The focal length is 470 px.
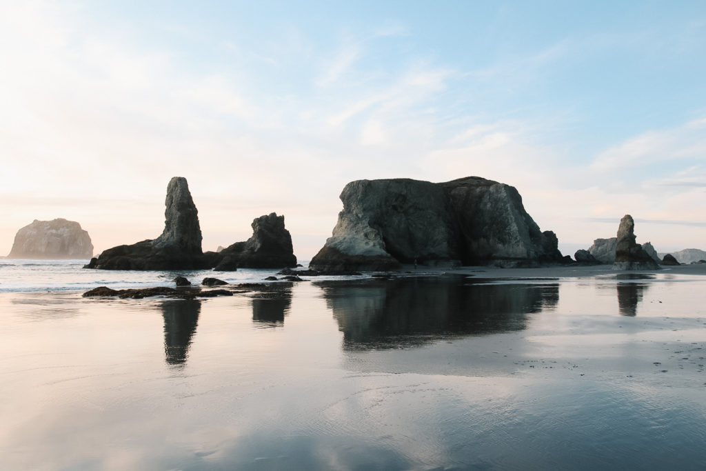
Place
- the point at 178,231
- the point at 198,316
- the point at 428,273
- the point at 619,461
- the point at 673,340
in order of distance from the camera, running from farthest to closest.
the point at 178,231, the point at 428,273, the point at 198,316, the point at 673,340, the point at 619,461

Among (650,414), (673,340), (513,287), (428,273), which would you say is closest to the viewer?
(650,414)

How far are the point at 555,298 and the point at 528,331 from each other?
844cm

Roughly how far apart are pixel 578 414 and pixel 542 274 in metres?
38.6

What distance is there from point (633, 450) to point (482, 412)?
4.34 ft

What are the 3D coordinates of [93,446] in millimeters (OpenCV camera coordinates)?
(-2102, 1708, 3836)

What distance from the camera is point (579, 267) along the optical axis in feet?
197

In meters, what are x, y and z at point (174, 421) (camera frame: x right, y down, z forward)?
(-1.66, 1.73, 4.41)

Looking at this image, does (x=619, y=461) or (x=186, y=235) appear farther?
(x=186, y=235)

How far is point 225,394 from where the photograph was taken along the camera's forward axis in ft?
17.6

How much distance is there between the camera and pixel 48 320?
12.2 m

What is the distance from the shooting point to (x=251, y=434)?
13.4ft

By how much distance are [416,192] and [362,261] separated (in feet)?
53.7

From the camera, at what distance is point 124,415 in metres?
4.62

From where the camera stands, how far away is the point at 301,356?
7.57 metres

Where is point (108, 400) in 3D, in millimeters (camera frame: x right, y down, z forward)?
(-2658, 1792, 5152)

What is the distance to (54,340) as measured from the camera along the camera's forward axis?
29.9 ft

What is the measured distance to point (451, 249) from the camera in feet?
212

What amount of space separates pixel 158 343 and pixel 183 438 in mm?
5296

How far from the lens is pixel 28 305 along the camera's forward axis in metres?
16.1

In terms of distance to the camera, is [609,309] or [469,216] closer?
[609,309]

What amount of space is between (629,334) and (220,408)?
828 cm
